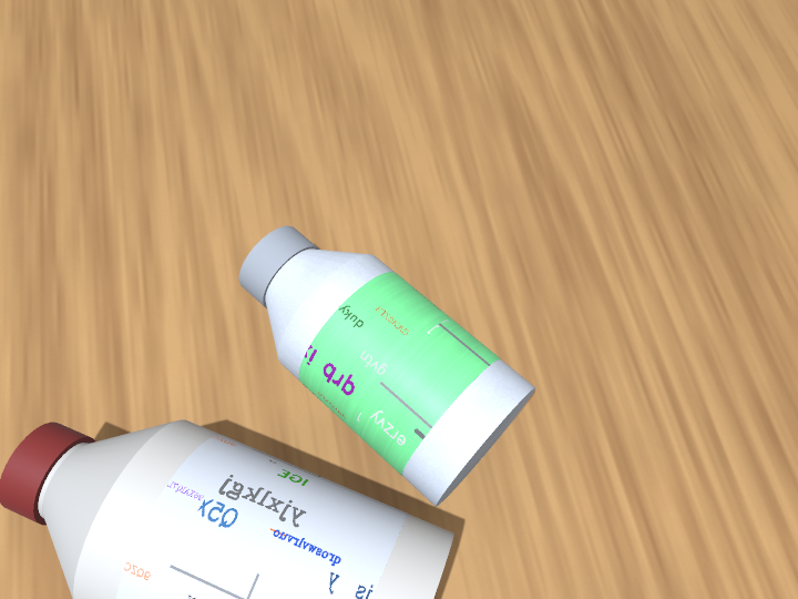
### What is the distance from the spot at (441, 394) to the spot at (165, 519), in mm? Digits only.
88

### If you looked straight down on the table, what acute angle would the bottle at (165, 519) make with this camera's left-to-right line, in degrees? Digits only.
22

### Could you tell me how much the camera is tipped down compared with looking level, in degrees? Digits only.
66

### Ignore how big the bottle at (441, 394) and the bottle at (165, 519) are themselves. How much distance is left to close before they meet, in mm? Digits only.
7

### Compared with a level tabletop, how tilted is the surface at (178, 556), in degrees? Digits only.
8

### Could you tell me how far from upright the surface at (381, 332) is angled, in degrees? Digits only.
89

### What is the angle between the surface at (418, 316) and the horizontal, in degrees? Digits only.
30

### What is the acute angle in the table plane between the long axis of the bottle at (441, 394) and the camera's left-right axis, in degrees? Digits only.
42

